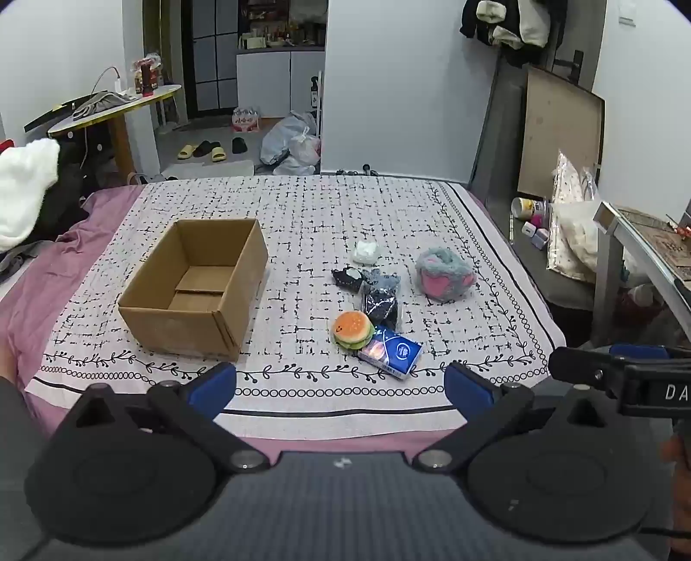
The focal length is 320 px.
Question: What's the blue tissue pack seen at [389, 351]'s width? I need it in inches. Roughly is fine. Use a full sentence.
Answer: Measured across, the blue tissue pack seen at [389, 351] comes to 3 in.

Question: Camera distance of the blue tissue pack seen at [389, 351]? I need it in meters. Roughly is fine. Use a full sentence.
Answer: Measured from the camera, the blue tissue pack seen at [389, 351] is 0.41 m away.

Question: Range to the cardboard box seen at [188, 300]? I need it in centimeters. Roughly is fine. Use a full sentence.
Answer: The range from the camera to the cardboard box seen at [188, 300] is 48 cm.

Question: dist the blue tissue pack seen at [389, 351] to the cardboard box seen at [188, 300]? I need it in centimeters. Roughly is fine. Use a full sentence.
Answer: The actual distance between the blue tissue pack seen at [389, 351] and the cardboard box seen at [188, 300] is close to 32 cm.

